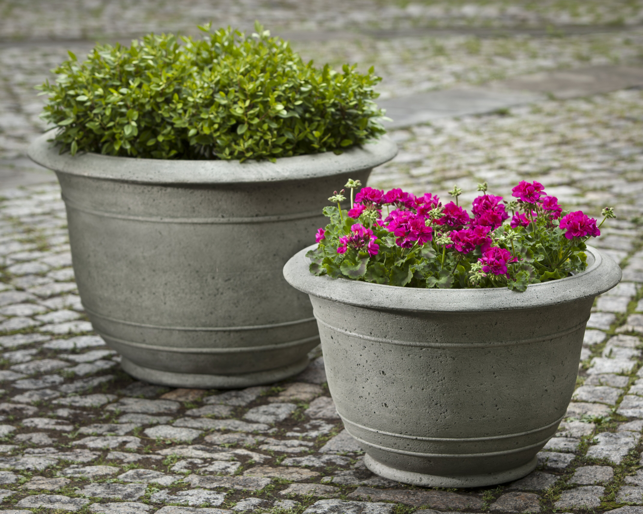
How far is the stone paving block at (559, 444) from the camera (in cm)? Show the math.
Edge pixels: (546, 443), (578, 445)
Real span ~ 12.3 cm
Apparent span = sqrt((578 - 546)**2 + (445 - 443)**2) = 32 px
Focal length ~ 1650 px
Distance from the camera = focal length * real span / apparent span = 1650 * 12.3 / 32 = 634.2 cm
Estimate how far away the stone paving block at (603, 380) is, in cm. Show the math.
Edge pixels: (587, 378), (628, 382)
Real span ~ 18.4 cm
Apparent span = sqrt((628 - 587)**2 + (382 - 378)**2) = 41 px
Distance from the camera = focal length * real span / apparent span = 1650 * 18.4 / 41 = 740.5 cm
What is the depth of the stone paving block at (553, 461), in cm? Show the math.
Edge pixels: (536, 454), (574, 457)
Real span ~ 13.9 cm
Apparent span = sqrt((574 - 536)**2 + (457 - 454)**2) = 38 px
Distance from the camera = focal length * real span / apparent span = 1650 * 13.9 / 38 = 603.6 cm
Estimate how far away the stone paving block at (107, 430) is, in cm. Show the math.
Edge pixels: (79, 428), (137, 426)
Real span ~ 23.7 cm
Apparent span = sqrt((137 - 79)**2 + (428 - 426)**2) = 58 px
Distance from the camera = focal length * real span / apparent span = 1650 * 23.7 / 58 = 674.2 cm
